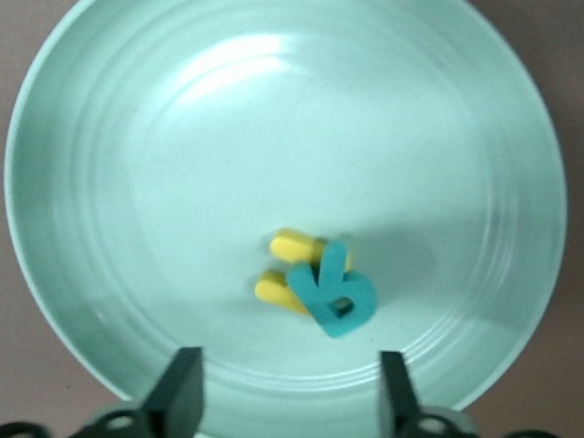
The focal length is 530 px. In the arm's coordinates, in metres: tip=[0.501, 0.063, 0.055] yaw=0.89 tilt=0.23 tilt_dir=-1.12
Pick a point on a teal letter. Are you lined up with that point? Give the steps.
Teal letter: pixel (334, 293)
Going straight down, the gripper lands at: (308, 316)
Offset right in the picture ≈ 0.010 m
Offset up in the picture ≈ 0.010 m
Picture right, in the arm's axes = (cos(yaw), sin(yaw)) = (cos(0.89), sin(0.89)) = (0.629, 0.777)
Picture up, in the arm's axes = (-sin(yaw), cos(yaw)) = (-0.777, 0.629)
Move = offset right × picture right + offset up × picture up = 0.010 × (0.629, 0.777) + 0.010 × (-0.777, 0.629) = (-0.001, 0.014) m
Target = tip + move = (0.501, 0.063) + (-0.001, 0.014) = (0.500, 0.077) m
Distance to move = √((-0.001)² + 0.014²) = 0.014 m
Lined up (within 0.02 m)? 0.014 < 0.02, so yes
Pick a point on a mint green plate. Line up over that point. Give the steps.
Mint green plate: pixel (86, 34)
Going straight down, the gripper lands at: (308, 316)
Offset right in the picture ≈ -0.073 m
Offset up in the picture ≈ 0.107 m
Picture right, in the arm's axes = (cos(yaw), sin(yaw)) = (cos(0.89), sin(0.89)) = (0.629, 0.777)
Picture up, in the arm's axes = (-sin(yaw), cos(yaw)) = (-0.777, 0.629)
Move = offset right × picture right + offset up × picture up = -0.073 × (0.629, 0.777) + 0.107 × (-0.777, 0.629) = (-0.129, 0.011) m
Target = tip + move = (0.501, 0.063) + (-0.129, 0.011) = (0.372, 0.074) m
Distance to move = √((-0.129)² + 0.011²) = 0.129 m
Lined up before the move (within 0.02 m)? 0.129 ≥ 0.02, so no
